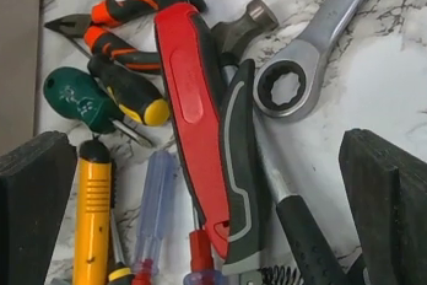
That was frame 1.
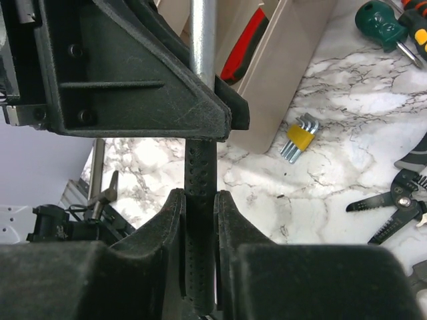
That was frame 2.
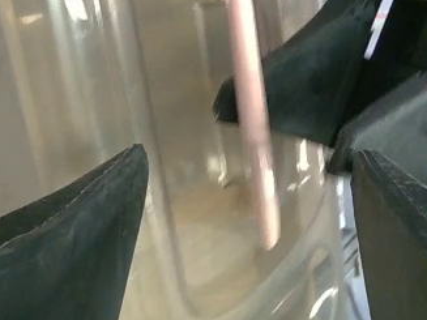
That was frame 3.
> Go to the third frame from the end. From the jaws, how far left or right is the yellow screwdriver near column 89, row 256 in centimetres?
Best guess: 7.0 centimeters left.
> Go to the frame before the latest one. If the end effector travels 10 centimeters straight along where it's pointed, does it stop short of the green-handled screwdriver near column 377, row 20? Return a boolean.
true
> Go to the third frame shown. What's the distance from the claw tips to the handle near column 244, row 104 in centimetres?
The gap is 4.7 centimeters.
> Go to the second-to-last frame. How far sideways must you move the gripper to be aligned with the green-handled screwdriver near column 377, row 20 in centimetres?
Estimate: 18.0 centimeters right.
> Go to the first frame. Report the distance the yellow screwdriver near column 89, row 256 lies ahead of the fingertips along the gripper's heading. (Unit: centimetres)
1.8 centimeters in the pointing direction.
